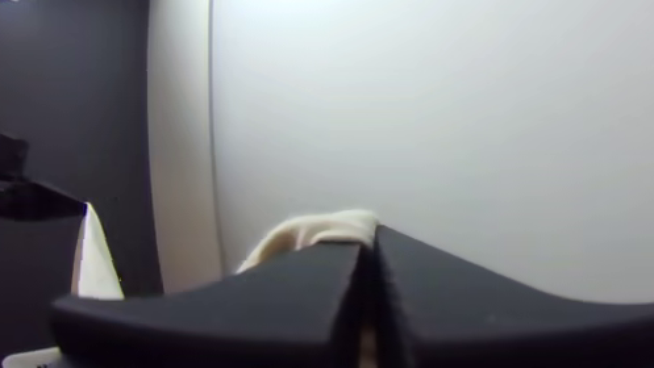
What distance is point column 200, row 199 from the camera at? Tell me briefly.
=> Relative to the camera, point column 200, row 199 sits at a depth of 60.4 in.
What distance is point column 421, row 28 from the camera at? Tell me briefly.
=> Relative to the camera, point column 421, row 28 sits at a depth of 32.3 in.
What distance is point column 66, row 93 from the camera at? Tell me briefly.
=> Relative to the camera, point column 66, row 93 sits at a depth of 61.9 in.
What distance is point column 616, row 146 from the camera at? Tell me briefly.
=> Relative to the camera, point column 616, row 146 sits at a depth of 23.6 in.
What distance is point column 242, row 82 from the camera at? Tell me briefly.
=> Relative to the camera, point column 242, row 82 sits at a depth of 49.4 in.
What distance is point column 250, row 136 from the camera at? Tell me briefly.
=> Relative to the camera, point column 250, row 136 sits at a depth of 49.7 in.
